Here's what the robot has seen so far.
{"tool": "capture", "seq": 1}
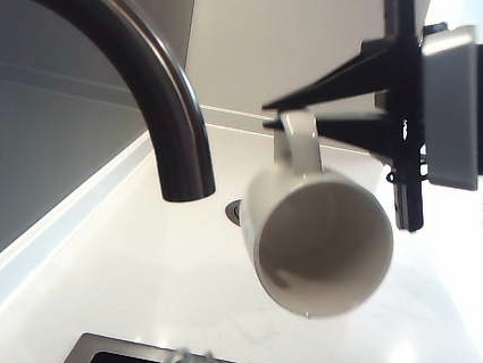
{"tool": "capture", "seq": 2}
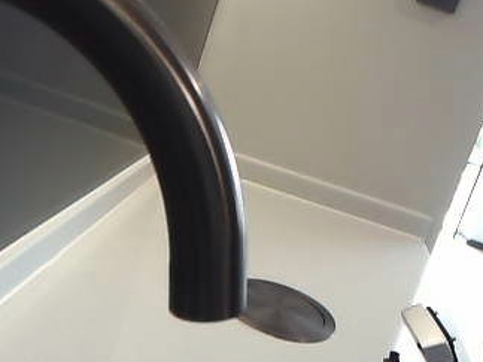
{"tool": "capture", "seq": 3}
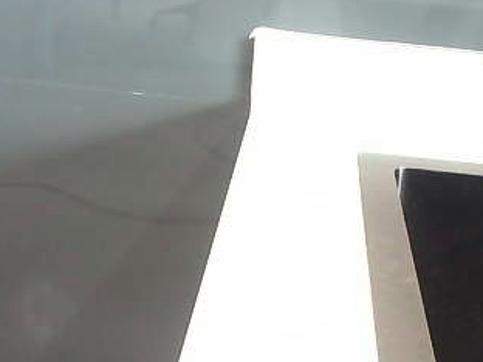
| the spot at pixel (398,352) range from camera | 10.5 inches. |
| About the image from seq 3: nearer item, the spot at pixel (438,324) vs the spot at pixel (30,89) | The spot at pixel (438,324). |
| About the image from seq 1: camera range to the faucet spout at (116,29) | 7.7 inches. |
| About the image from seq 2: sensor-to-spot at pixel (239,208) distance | 8.0 inches. |
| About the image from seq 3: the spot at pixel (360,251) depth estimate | 14.2 inches. |
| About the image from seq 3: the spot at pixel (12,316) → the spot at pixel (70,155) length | 7.6 inches. |
